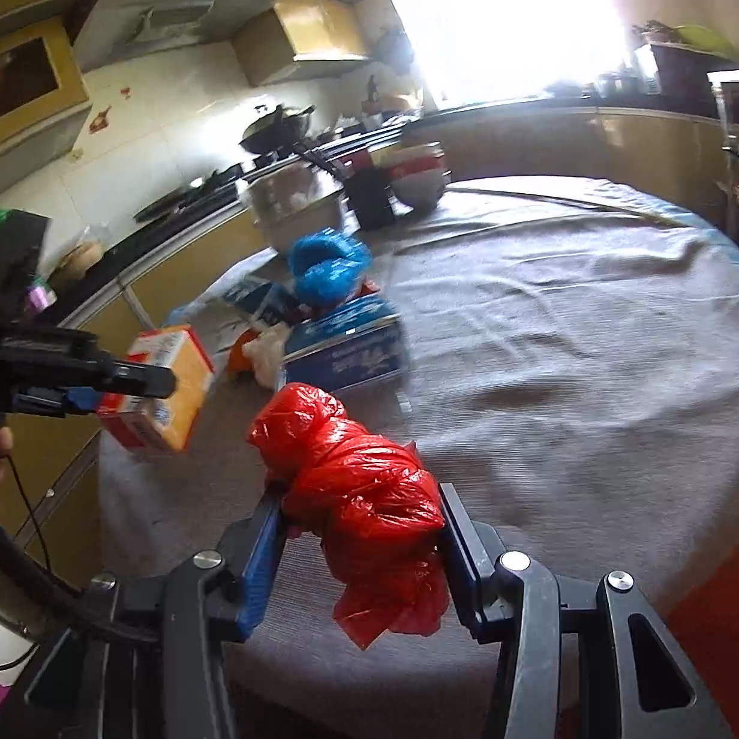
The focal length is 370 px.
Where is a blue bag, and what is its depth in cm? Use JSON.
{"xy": [330, 264], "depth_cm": 28.3}
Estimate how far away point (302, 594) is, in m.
0.162
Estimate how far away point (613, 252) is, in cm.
29.0
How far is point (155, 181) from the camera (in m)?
1.074
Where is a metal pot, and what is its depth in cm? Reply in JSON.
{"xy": [291, 204], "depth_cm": 55.2}
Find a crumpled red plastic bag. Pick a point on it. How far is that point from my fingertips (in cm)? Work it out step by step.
Where the fingertips would meet: at (358, 493), depth ≈ 12.9 cm
Crumpled red plastic bag: at (363, 498), depth ≈ 9.6 cm
Ahead = object depth − fingertip depth = 9.6 − 12.9 = -3.3 cm
Right of the fingertips ≈ 0.1 cm
Down from the fingertips ≈ -0.8 cm
Straight-line distance = √(ahead² + right² + down²) = √((-3.3)² + 0.1² + (-0.8)²) = 3.4 cm
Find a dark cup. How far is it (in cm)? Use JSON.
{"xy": [372, 198], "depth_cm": 56.2}
